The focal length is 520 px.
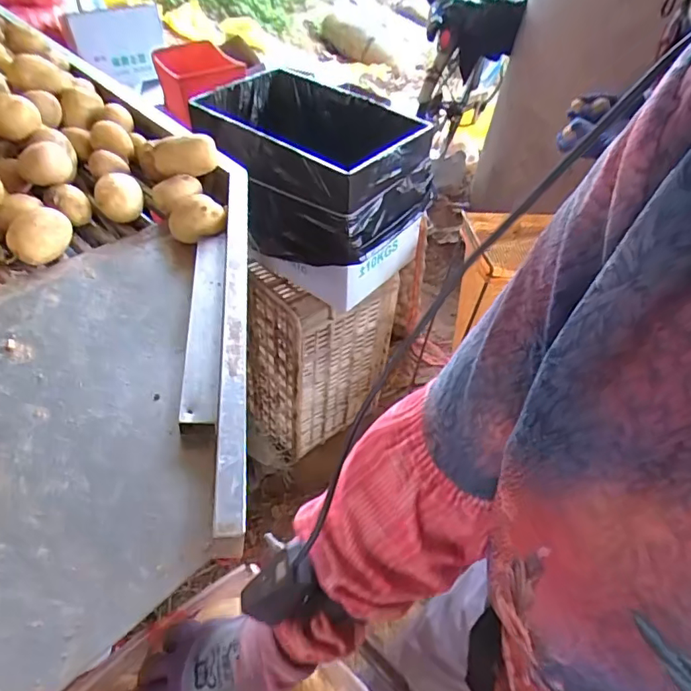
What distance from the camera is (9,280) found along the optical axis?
1.966 ft

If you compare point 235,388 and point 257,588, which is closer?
point 257,588

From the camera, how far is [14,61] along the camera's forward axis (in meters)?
0.74

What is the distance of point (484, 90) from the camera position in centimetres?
176.2

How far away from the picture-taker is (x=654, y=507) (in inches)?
6.45

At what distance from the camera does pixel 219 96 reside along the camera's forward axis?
879 millimetres

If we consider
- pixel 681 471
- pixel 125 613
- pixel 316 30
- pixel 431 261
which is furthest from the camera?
pixel 316 30

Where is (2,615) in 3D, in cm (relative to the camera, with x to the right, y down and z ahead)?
(-25.8, 20.4, 38.8)

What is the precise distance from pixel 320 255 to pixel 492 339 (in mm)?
646

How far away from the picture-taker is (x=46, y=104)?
2.366 feet

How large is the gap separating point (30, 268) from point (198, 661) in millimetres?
476

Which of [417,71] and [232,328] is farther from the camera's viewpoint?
[417,71]

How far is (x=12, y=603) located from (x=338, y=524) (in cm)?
26.5

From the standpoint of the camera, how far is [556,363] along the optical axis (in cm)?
19.1

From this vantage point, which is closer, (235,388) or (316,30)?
(235,388)

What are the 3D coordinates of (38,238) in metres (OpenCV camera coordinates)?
(-0.360, -0.125, 0.604)

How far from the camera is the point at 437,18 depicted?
1.42 meters

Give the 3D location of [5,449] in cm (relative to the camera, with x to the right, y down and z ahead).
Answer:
(-31.3, 9.6, 47.5)

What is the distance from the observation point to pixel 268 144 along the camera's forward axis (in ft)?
2.53

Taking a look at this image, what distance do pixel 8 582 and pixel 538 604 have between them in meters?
0.40

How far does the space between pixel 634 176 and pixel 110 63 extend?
2.00 meters

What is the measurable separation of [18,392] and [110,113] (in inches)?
17.88

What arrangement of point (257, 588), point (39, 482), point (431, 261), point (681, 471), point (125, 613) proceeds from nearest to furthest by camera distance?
point (681, 471) < point (257, 588) < point (125, 613) < point (39, 482) < point (431, 261)
